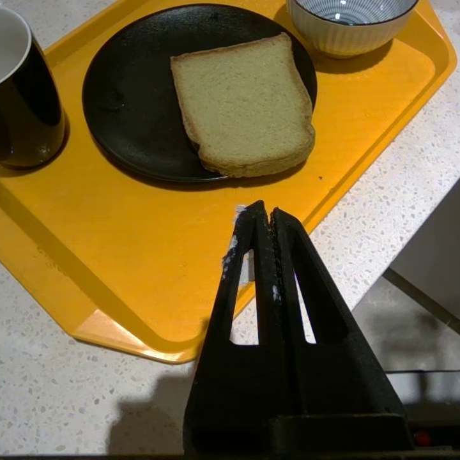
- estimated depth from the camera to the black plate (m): 0.375
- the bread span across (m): 0.104
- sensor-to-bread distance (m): 0.348
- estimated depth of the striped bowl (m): 0.339
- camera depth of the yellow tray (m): 0.323
